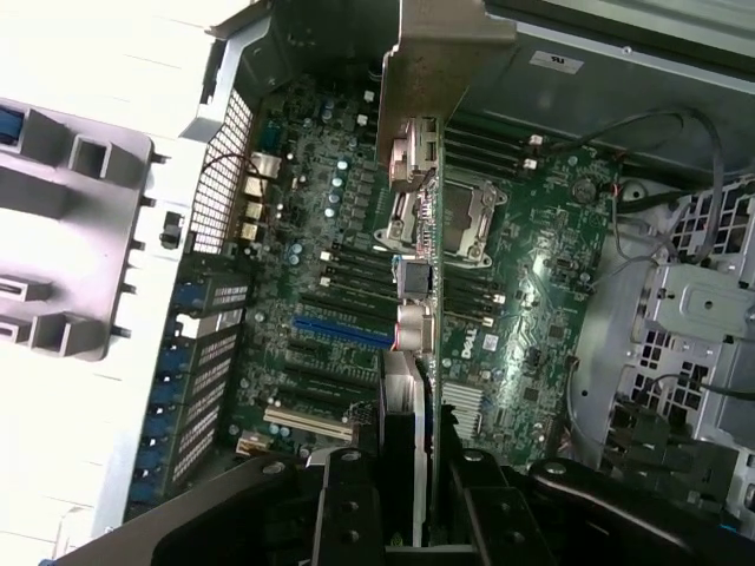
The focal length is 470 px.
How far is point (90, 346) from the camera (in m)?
0.40
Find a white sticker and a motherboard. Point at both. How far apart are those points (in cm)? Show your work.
White sticker: pixel (568, 65), depth ≈ 28.7 cm
Motherboard: pixel (326, 229), depth ≈ 39.5 cm
Offset in the image plane ≈ 18.5 cm
Depth offset = 39.5 - 28.7 = 10.8 cm
Straight-line distance = √(offset in the image plane² + depth offset²) = √(18.5² + 10.8²) = 21.4 cm
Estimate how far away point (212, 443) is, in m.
0.39
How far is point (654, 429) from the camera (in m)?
0.33
